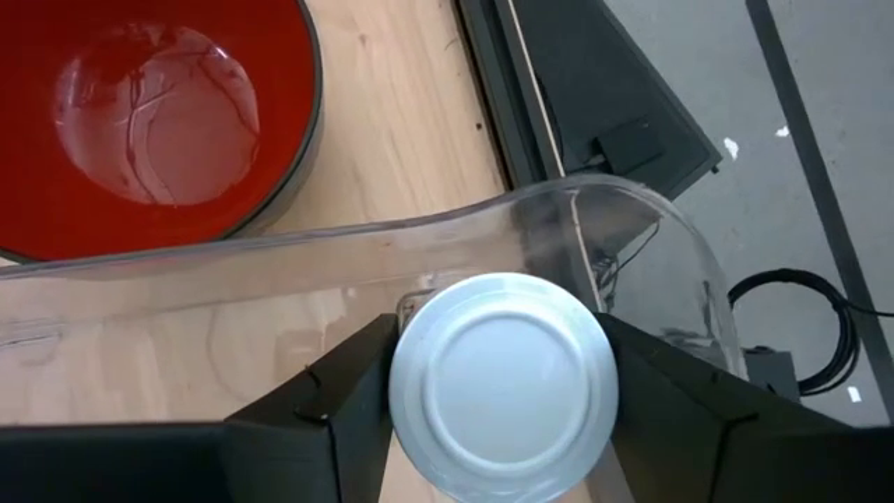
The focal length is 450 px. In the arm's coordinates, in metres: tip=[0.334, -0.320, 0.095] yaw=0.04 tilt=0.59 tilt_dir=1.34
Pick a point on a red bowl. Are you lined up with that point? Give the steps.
Red bowl: at (154, 113)
Spot straight below the gripper: (493, 328)
Gap right in the picture ≈ -0.107 m
Gap up in the picture ≈ 0.075 m
Picture right, in the arm's axes = (cos(yaw), sin(yaw)) = (cos(0.04), sin(0.04)) = (0.999, 0.040)
Picture up, in the arm's axes = (-sin(yaw), cos(yaw)) = (-0.040, 0.999)
Move = gap right × picture right + gap up × picture up = -0.107 × (0.999, 0.040) + 0.075 × (-0.040, 0.999) = (-0.110, 0.071) m
Goal = tip + move = (0.334, -0.320) + (-0.110, 0.071) = (0.224, -0.249) m
Distance to move = √((-0.110)² + 0.071²) = 0.131 m
Lined up (within 0.02 m)? 0.131 ≥ 0.02, so no
